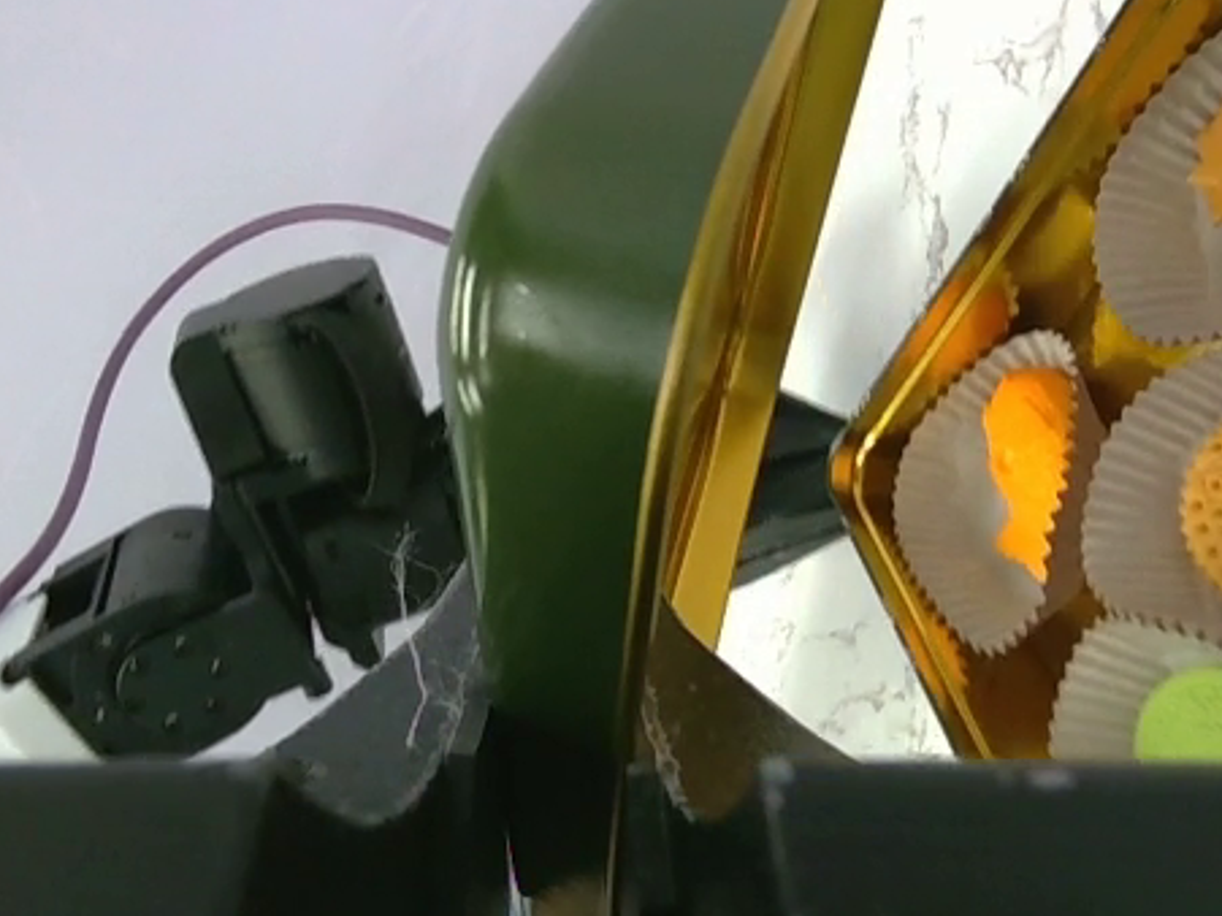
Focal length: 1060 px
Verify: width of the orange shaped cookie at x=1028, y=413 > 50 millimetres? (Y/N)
N
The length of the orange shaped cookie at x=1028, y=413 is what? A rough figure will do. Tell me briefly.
Looks like 57 millimetres.
